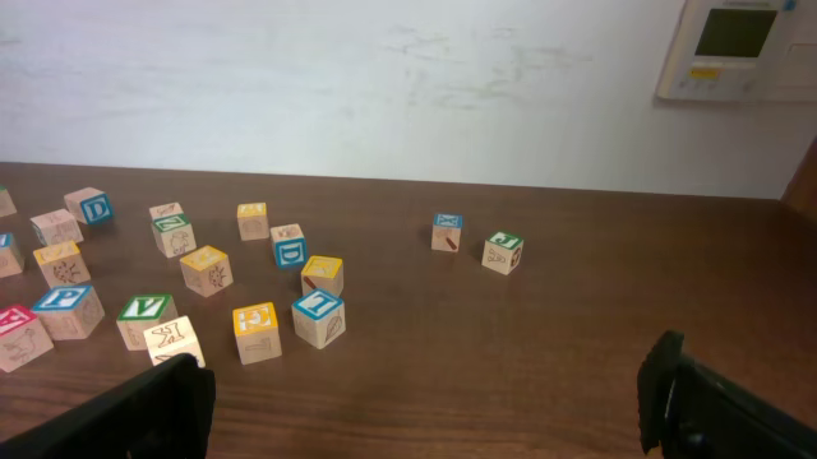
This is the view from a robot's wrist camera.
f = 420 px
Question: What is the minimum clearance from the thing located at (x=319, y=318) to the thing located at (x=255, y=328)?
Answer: 1.3 cm

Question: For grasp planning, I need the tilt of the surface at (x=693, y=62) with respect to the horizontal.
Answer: 89°

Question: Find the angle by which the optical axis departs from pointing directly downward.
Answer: 61°

